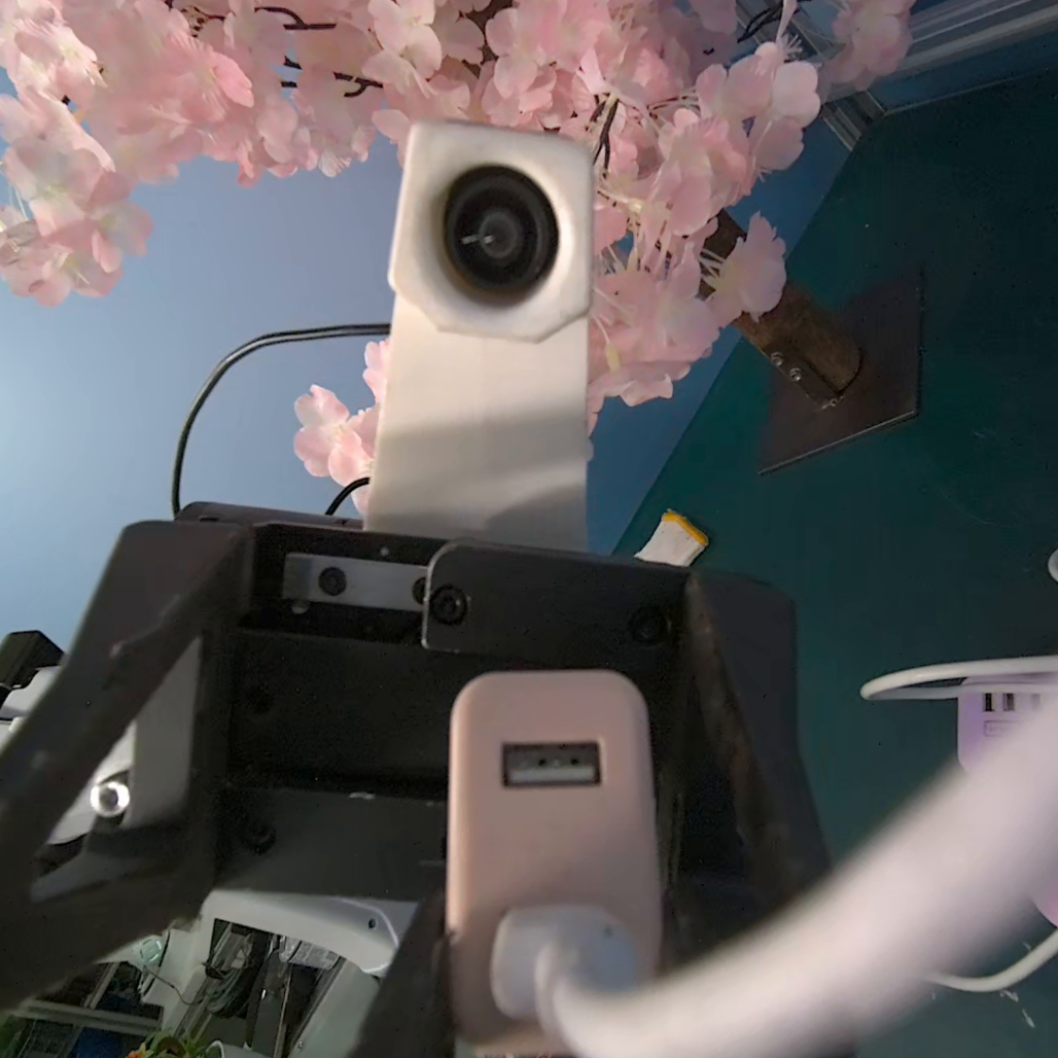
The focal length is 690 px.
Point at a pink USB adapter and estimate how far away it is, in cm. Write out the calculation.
Location: (552, 781)
Edge pixels: (449, 862), (657, 862)
Apparent size = 657 − 449 = 208 px
True size ≈ 2.6 cm
Distance from the camera = focal length × true size ÷ apparent size = 690 × 2.6 ÷ 208 = 8.6 cm
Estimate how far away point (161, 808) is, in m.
0.12
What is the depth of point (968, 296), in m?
0.51
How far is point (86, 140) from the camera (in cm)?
32.2
